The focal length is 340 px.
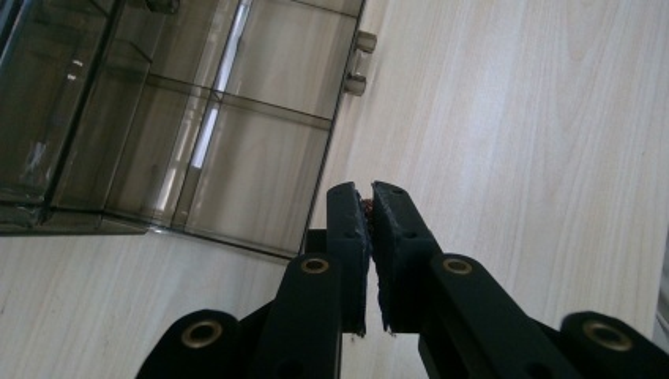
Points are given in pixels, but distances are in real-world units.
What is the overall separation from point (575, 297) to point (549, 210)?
49mm

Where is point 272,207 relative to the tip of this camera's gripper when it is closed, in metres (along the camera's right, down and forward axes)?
(-0.044, 0.002, 0.076)

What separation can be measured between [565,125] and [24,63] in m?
0.25

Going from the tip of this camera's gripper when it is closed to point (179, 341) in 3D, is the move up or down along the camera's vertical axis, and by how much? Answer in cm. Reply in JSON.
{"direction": "down", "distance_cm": 1.7}

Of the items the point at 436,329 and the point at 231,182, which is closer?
the point at 436,329

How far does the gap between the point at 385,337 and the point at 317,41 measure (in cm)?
17.0

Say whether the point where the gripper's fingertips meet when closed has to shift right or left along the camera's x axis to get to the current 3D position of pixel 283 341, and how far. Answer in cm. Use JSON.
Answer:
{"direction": "left", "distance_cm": 1.7}

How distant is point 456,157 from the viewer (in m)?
0.20

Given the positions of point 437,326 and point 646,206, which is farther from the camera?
point 646,206

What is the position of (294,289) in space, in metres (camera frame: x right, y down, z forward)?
(-0.008, 0.019, 0.065)

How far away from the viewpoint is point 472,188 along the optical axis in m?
0.19

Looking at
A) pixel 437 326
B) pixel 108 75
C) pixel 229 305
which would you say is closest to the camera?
pixel 437 326

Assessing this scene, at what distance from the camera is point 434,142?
0.642ft

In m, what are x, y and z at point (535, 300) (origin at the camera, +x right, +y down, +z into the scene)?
(0.111, 0.061, 0.187)

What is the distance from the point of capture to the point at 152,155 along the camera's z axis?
190 millimetres

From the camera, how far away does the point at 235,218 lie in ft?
0.62

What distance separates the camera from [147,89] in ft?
0.64

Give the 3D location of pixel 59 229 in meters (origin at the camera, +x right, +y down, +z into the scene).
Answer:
(-0.100, 0.014, 0.123)

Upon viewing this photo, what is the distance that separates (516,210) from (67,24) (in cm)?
21.7

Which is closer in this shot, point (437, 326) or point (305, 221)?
point (437, 326)

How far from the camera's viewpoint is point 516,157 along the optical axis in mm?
196

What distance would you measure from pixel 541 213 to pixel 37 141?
23.0 centimetres

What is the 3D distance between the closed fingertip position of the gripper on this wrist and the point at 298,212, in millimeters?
81

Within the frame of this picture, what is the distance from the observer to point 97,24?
0.404 feet

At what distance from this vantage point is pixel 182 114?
0.19 metres

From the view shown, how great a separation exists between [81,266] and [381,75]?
197 millimetres

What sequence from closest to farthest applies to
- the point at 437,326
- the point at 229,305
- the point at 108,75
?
the point at 437,326
the point at 108,75
the point at 229,305
